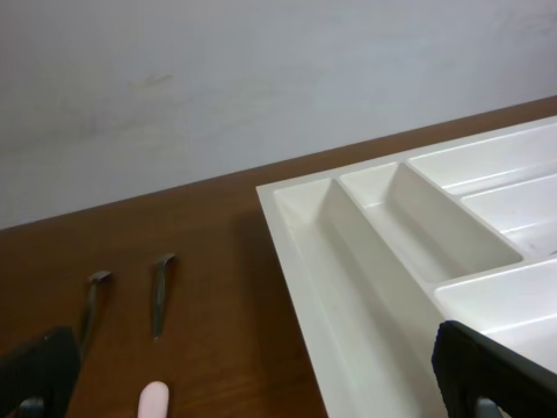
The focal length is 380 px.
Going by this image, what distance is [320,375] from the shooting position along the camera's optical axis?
230 mm

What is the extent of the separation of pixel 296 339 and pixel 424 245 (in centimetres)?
17.4

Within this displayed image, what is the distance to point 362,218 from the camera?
37.1 centimetres

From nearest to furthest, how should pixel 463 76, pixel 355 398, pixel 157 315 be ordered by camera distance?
pixel 355 398 → pixel 157 315 → pixel 463 76

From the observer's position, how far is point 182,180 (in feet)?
2.02

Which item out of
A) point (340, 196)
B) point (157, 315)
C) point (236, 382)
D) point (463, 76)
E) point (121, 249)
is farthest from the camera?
point (463, 76)

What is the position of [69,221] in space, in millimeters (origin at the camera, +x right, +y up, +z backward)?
(-324, -19, -564)

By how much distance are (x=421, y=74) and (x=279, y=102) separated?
240mm

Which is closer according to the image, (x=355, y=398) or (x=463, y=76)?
(x=355, y=398)

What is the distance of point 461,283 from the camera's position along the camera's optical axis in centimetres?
27.0

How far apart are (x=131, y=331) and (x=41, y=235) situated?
0.30 metres

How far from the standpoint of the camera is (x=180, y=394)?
28.0cm

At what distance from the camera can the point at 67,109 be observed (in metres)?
0.53

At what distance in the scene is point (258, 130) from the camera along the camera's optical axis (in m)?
0.61

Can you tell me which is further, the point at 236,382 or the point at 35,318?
the point at 35,318

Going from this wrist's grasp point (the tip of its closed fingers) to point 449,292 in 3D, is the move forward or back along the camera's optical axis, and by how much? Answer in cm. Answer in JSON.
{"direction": "forward", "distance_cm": 17.6}

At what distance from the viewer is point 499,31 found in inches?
24.52

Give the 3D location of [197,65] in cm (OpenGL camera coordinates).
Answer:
(-11.9, 21.0, -54.5)

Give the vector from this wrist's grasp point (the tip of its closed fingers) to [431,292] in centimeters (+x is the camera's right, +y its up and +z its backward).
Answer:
(11.2, -2.4, -17.3)

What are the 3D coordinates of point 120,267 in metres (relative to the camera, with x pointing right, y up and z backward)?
(-0.188, -0.069, -0.436)

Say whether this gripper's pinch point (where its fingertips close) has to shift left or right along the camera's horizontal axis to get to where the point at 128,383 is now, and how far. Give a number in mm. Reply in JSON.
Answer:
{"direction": "left", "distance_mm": 115}

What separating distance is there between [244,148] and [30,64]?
32.2cm

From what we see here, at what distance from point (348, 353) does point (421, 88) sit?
0.49 meters

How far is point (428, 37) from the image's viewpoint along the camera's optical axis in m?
0.60

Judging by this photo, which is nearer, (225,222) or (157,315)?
(157,315)

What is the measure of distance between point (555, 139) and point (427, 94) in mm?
218

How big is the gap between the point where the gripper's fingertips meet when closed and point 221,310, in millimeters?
267
